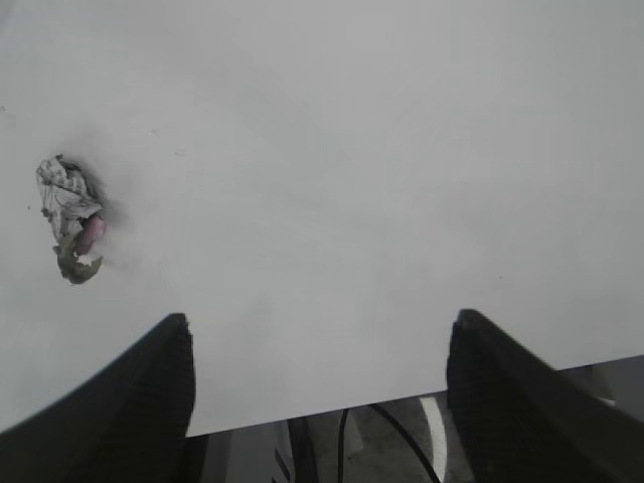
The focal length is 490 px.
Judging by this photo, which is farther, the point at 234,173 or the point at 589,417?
the point at 234,173

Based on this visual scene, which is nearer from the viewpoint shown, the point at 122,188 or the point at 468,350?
the point at 468,350

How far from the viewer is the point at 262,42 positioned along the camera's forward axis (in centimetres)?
27.9

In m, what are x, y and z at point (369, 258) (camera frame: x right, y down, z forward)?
(0.029, 0.022, 0.309)

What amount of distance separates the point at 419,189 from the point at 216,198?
12.3cm

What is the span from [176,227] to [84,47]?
0.360ft

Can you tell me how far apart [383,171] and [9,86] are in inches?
8.42

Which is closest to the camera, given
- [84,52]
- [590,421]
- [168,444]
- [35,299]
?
[590,421]

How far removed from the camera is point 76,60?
27.2 cm

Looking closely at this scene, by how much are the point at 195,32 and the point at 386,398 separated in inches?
10.05

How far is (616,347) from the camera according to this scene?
338 millimetres

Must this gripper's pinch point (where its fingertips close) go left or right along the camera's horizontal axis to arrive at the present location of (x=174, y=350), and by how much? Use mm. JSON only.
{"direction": "left", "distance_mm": 30}

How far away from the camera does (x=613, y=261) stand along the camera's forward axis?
325 millimetres

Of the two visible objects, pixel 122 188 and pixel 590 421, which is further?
pixel 122 188

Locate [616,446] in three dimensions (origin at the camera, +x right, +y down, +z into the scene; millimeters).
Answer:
(39, 30, 66)

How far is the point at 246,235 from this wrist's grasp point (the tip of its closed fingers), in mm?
185

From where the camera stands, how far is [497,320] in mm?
326

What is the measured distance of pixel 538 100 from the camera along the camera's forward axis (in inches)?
11.79

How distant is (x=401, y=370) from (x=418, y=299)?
0.050 metres

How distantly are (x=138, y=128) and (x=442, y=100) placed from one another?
177 millimetres

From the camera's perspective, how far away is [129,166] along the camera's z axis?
28.5 centimetres

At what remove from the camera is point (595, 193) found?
31.4 centimetres

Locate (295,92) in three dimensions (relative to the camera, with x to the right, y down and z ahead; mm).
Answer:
(-17, -76, 285)

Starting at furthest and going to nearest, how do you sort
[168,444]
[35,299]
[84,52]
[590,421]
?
[35,299] → [84,52] → [168,444] → [590,421]

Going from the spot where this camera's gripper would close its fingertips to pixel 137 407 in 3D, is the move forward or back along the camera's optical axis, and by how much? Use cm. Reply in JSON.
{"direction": "back", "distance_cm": 3.6}

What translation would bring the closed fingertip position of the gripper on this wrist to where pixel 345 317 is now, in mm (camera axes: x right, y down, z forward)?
(15, 35, 194)

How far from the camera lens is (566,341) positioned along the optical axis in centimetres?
33.3
